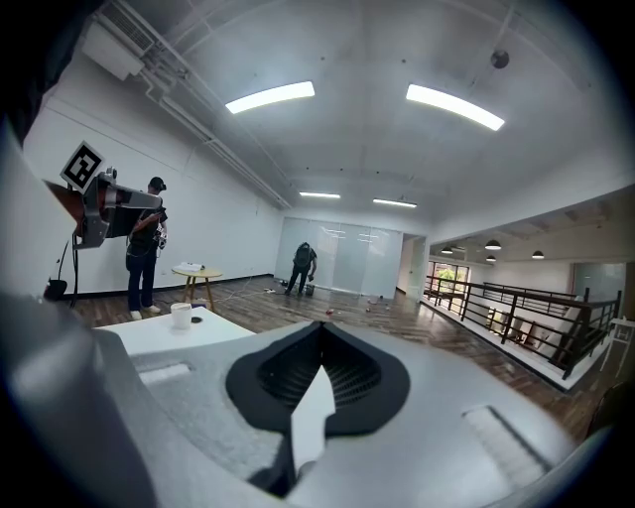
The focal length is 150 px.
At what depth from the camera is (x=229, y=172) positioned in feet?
8.827

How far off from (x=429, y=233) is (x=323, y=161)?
147.78 inches

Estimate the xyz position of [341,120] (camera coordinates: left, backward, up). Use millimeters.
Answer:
(-353, -2114, 2343)

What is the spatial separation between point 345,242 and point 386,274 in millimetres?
1585

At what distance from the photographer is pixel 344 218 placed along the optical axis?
15.165ft

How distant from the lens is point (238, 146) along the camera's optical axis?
2606 mm

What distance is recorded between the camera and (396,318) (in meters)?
2.677

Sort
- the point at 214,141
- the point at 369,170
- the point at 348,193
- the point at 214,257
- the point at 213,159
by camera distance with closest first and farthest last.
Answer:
the point at 214,141 < the point at 213,159 < the point at 214,257 < the point at 369,170 < the point at 348,193

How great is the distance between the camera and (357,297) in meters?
4.112

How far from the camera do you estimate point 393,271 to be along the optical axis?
4315 mm

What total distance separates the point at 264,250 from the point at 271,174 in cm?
224.2

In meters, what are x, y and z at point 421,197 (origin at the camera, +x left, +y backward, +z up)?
(-3.008, -3.916, 1.704)

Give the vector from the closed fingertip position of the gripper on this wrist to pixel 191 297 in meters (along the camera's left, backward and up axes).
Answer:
(1.690, -1.469, -0.510)

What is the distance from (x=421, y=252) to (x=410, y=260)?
948 millimetres

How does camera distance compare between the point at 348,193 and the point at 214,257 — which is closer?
the point at 214,257

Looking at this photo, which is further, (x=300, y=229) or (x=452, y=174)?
(x=300, y=229)

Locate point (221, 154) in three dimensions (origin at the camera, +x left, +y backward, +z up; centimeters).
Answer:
(176.0, -208.2, 176.6)

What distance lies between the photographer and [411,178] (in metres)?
3.291

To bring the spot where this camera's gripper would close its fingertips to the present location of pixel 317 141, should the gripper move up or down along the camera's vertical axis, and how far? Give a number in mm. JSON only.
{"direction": "up", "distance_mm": 2434}

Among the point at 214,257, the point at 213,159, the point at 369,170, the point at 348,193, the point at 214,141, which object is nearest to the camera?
the point at 214,141

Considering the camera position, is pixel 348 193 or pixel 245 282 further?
pixel 348 193

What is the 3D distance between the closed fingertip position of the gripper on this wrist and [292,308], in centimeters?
278.8

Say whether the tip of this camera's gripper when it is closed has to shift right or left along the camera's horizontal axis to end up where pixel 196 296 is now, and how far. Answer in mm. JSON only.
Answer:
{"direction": "left", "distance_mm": 2092}

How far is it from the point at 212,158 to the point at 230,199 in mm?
946

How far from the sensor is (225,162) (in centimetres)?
252.4

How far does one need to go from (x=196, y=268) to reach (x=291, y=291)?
8.564 ft

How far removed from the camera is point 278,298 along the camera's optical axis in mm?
3043
